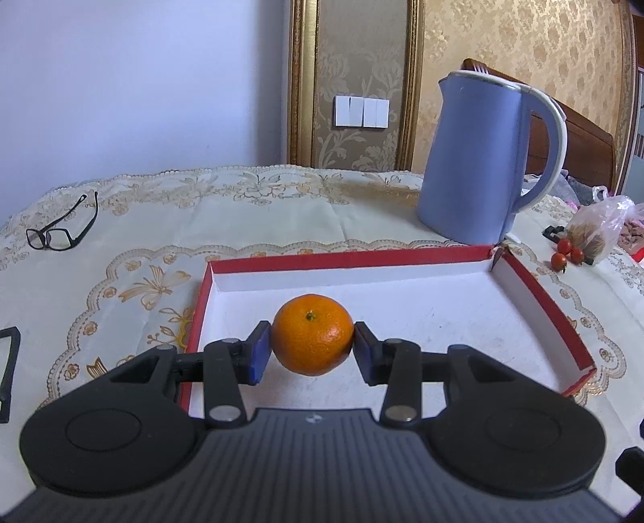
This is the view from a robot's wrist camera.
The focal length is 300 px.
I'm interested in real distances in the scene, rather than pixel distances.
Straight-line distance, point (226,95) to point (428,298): 79.3 cm.
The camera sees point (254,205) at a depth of 44.3 cm.
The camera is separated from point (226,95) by 76.4 cm.
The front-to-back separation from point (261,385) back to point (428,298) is 8.3 cm.
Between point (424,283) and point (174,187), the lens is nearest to point (424,283).
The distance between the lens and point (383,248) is 36.1 cm.
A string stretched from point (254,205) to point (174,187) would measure 18.9 cm.
